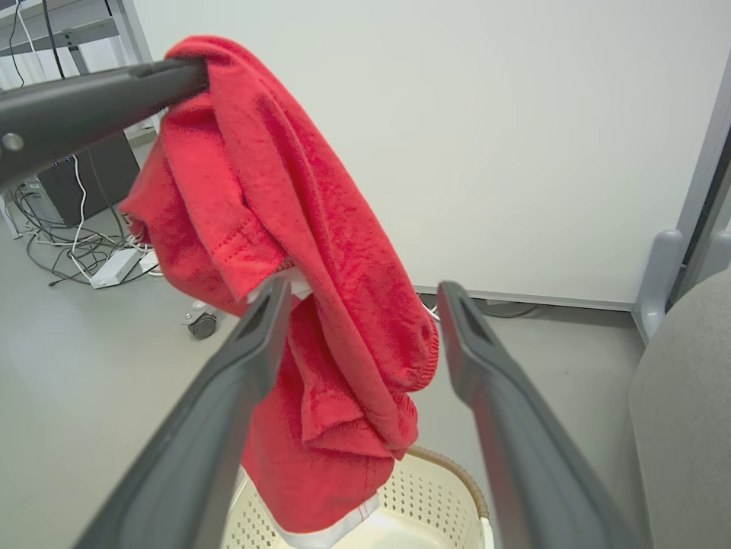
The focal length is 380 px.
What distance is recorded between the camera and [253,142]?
0.12m

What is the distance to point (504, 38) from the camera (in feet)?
1.75

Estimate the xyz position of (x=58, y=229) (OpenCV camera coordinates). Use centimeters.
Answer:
(-138.6, -20.5, 163.9)

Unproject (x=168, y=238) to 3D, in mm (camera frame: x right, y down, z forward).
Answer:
(-69, -13, 129)

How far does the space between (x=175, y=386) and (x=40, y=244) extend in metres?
1.29

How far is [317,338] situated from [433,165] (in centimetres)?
58.9

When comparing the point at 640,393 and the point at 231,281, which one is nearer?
the point at 231,281

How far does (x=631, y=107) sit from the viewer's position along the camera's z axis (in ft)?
1.74

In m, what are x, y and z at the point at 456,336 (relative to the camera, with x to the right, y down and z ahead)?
(0.021, 0.014, 0.086)

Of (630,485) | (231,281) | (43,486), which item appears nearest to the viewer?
(231,281)

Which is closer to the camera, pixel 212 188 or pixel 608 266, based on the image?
pixel 212 188

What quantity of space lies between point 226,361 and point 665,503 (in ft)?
1.53

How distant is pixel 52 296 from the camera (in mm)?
1173

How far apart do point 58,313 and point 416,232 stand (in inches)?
43.20

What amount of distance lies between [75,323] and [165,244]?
3.888 feet

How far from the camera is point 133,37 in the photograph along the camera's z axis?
0.71 meters

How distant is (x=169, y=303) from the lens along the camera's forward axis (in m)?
1.05

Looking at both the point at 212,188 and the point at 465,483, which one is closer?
the point at 212,188

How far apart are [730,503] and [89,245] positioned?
6.044ft

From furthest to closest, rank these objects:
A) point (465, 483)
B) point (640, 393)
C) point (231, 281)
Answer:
point (640, 393) → point (465, 483) → point (231, 281)

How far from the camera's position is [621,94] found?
52.5 cm

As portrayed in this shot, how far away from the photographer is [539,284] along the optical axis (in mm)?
745

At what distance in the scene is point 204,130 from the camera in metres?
0.12
